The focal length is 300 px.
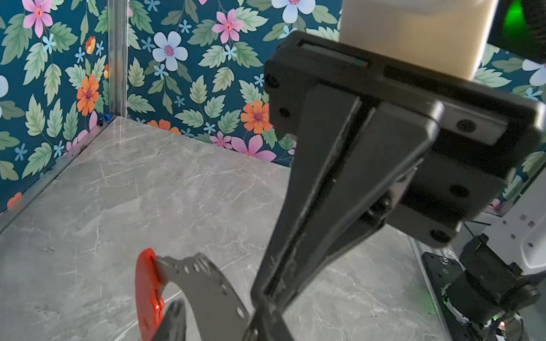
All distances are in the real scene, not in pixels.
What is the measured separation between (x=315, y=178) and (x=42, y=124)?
0.582 metres

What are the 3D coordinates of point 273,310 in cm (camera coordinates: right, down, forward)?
(-0.1, 3.7, 9.0)

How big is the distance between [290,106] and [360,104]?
0.134 feet

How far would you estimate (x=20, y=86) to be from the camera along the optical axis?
1.365ft

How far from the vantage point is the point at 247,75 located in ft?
2.305

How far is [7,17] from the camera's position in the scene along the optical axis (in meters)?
0.360

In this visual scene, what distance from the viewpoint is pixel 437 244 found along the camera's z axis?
15.7cm

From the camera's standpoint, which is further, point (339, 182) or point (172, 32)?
point (172, 32)

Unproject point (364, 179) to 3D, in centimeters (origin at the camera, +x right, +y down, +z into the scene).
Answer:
(3.0, 0.2, 11.2)

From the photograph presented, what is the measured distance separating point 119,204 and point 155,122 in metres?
0.330

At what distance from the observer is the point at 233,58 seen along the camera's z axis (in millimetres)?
681

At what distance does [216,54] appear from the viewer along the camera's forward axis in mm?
679

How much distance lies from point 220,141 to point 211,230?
319 mm

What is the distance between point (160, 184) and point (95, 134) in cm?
22.7

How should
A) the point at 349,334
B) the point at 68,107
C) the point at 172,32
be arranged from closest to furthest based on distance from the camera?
the point at 349,334 < the point at 68,107 < the point at 172,32

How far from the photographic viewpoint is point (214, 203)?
0.591 metres

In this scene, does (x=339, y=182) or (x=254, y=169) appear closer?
(x=339, y=182)

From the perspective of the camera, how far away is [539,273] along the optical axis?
0.485 meters

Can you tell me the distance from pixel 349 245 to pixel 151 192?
49.9 centimetres

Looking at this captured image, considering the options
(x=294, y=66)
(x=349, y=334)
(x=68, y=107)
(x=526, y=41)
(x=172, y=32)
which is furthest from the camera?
(x=172, y=32)

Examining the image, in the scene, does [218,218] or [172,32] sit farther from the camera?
[172,32]

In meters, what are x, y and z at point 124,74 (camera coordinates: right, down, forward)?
(-0.374, -0.225, 0.695)

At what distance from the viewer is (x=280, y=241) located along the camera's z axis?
4.37 inches
